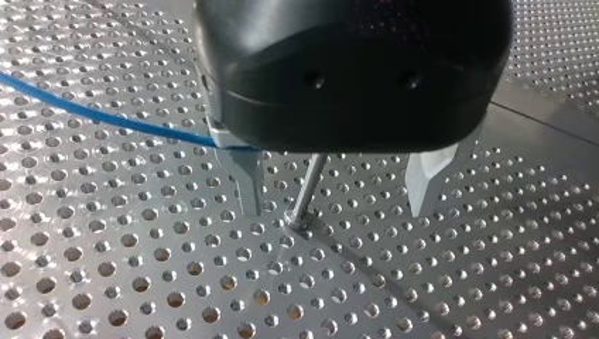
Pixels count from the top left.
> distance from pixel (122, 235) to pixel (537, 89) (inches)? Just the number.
16.7
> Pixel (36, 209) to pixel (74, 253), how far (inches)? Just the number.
1.4
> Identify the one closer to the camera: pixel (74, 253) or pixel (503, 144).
pixel (74, 253)
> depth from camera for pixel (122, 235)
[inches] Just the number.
9.3
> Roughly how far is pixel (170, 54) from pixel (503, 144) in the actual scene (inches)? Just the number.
11.5
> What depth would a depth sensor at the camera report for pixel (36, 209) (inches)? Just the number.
9.3
